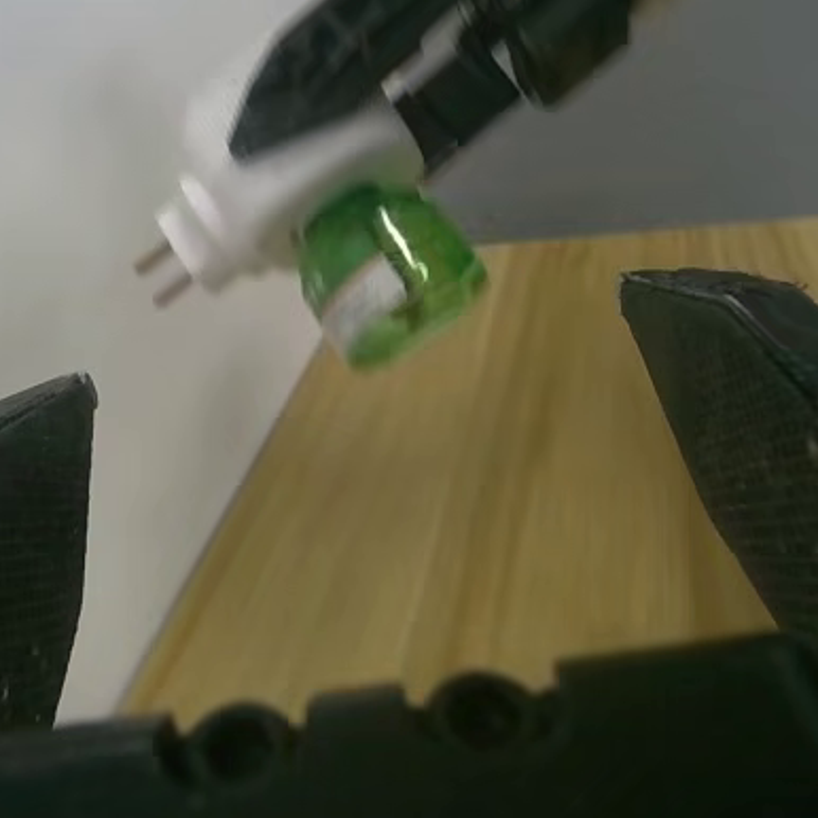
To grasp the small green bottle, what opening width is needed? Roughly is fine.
4 centimetres
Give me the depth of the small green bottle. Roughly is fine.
20 centimetres
